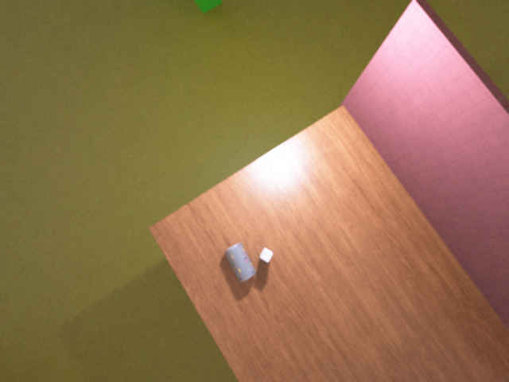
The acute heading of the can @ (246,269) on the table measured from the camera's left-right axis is 62°.
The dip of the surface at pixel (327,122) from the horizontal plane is 0°.
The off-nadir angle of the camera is 8°.
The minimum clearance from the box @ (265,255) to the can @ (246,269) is 38mm.
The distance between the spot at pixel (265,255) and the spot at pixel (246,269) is 85mm.
